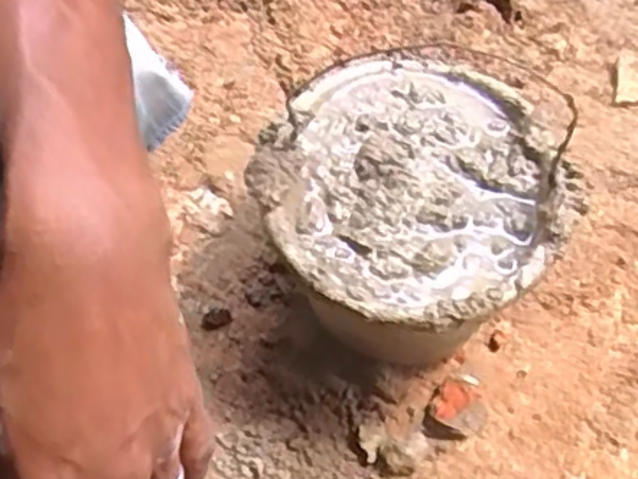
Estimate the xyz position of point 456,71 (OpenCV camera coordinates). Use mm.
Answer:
(111, -135, 645)

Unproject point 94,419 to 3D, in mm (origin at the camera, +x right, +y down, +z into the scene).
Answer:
(-73, 58, 260)

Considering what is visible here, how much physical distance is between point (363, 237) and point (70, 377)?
1.082 feet

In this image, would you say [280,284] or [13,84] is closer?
[13,84]

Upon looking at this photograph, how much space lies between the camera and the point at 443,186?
58.7 cm

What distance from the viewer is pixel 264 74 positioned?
2.695ft

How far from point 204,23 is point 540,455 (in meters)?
0.545

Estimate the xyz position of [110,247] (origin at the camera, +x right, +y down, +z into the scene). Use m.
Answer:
(-0.067, 0.003, 0.258)

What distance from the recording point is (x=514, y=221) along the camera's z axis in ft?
1.884

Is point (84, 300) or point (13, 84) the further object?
point (13, 84)

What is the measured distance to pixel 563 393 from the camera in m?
0.650

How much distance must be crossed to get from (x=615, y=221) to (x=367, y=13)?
357mm

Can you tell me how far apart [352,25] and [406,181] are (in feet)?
1.167

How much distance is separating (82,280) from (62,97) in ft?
0.221

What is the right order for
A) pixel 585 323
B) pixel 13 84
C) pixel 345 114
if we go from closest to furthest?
pixel 13 84
pixel 345 114
pixel 585 323

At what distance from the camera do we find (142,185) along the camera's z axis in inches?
10.87

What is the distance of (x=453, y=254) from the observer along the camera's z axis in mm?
555

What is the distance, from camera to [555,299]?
27.43 inches

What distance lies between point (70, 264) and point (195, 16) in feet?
2.161

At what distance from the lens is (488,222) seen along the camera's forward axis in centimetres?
57.3

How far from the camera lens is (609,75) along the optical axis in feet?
2.770

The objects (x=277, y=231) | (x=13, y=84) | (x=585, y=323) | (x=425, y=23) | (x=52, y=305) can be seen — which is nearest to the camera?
(x=52, y=305)
